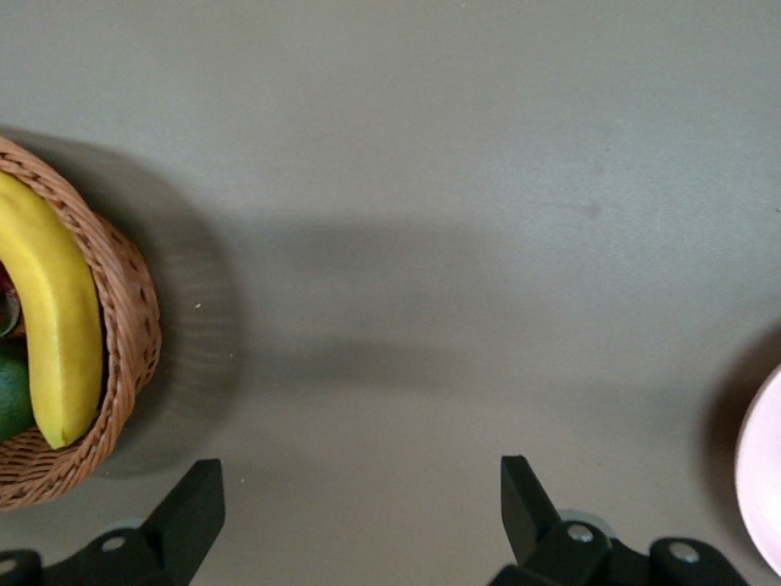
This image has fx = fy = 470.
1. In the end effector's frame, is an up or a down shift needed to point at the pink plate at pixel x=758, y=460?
down
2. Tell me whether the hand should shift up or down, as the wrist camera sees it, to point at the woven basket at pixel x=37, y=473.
down
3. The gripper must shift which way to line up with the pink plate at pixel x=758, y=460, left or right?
right
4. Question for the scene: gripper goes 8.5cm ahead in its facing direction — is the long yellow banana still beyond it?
yes
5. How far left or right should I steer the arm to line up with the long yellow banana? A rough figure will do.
left by 20cm
